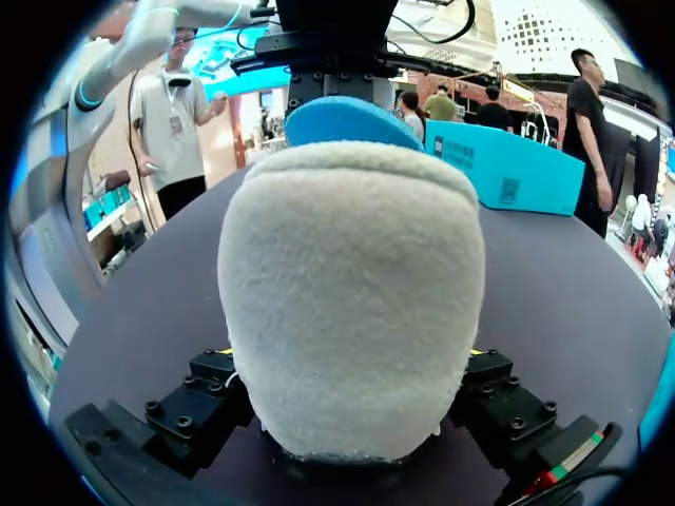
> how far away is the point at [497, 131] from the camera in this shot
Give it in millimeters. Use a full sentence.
The camera is separated from the point at [497, 131] by 255 mm.
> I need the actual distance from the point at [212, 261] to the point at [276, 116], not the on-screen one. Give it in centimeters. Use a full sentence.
The point at [276, 116] lies at a distance from the point at [212, 261] of about 464.7 cm.
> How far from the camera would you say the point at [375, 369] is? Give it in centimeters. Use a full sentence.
Along the camera's viewing axis, the point at [375, 369] is 4.6 cm out.
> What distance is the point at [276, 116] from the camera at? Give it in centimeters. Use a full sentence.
The estimated depth of the point at [276, 116] from the camera is 361.5 cm.
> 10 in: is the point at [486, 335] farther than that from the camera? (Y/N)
N
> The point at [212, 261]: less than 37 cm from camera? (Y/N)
Y
